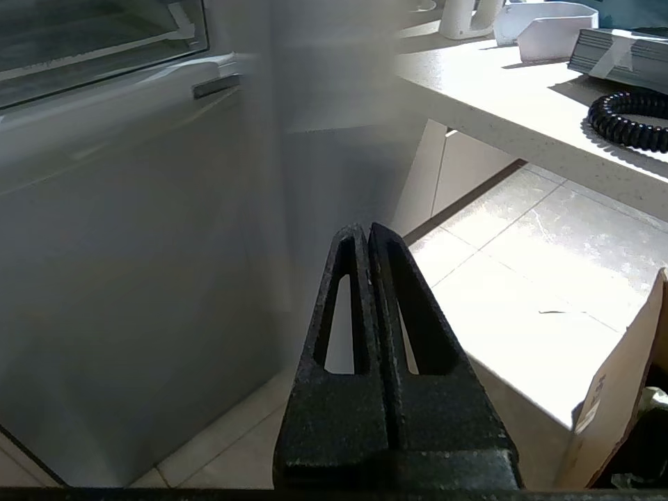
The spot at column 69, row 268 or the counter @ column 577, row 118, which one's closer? The counter @ column 577, row 118.
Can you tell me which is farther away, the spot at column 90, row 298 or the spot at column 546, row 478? The spot at column 546, row 478.
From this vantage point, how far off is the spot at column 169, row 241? Roughly 697 millimetres.
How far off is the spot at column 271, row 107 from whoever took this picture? Roughly 710 millimetres.
